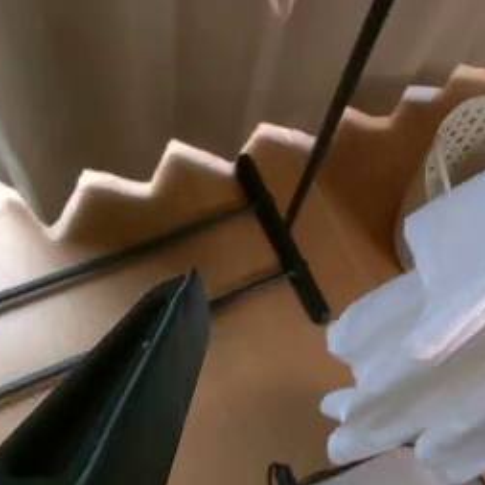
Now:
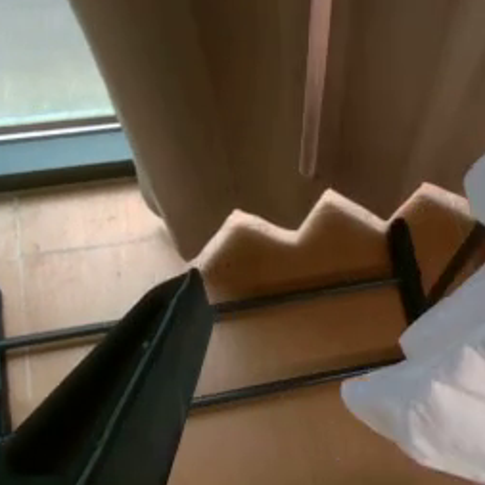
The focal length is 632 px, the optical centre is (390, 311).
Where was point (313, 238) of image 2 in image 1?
[165, 187]
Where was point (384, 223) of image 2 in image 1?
[230, 163]
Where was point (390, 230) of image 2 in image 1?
[236, 169]
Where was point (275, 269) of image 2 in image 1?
[134, 221]
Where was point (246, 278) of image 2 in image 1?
[108, 234]
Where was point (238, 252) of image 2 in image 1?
[94, 211]
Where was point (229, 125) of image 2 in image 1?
[71, 80]
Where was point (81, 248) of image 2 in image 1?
out of view
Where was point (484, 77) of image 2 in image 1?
[299, 7]
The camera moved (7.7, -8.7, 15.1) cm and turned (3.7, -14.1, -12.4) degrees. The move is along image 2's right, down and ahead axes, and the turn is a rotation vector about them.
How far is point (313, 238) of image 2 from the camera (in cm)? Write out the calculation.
Same point in image 1: (165, 187)
Lens distortion: small
With the camera's turn undone = (165, 187) rotated by (-3.7, 14.1, 12.4) degrees = (355, 207)
Disparity in x = 355 - 313 = 42 px
Pixels from centre = 355 - 390 = -35 px
Depth = (focal length · move right - pixels from centre · move ahead) / disparity = (632 · 7.7 - (-35) · 15.1) / 42 = (4866.4 - (-528.5)) / 42 = 5394.9 / 42 = 128.4 cm
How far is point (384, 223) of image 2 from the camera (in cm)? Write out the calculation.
Same point in image 1: (230, 163)
Lens distortion: small
With the camera's turn undone = (230, 163) rotated by (-3.7, 14.1, 12.4) degrees = (418, 195)
Disparity in x = 418 - 384 = 34 px
Pixels from centre = 418 - 390 = 28 px
Depth = (focal length · move right - pixels from centre · move ahead) / disparity = (632 · 7.7 - 28 · 15.1) / 34 = (4866.4 - 422.8) / 34 = 4443.6 / 34 = 130.7 cm
